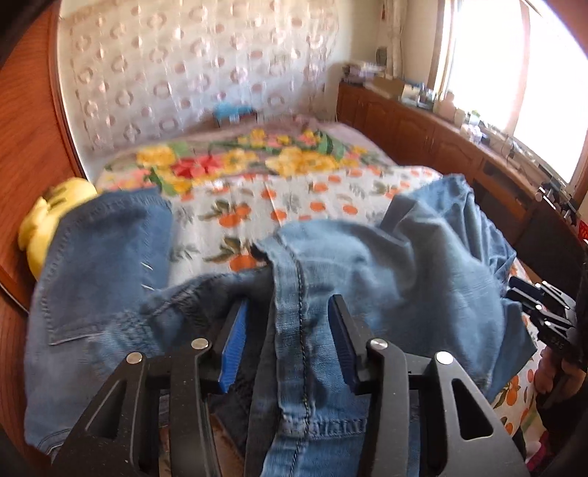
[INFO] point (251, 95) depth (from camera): 1490 mm
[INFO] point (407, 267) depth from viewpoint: 171 mm
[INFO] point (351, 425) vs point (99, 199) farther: point (99, 199)
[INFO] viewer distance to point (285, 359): 113 mm
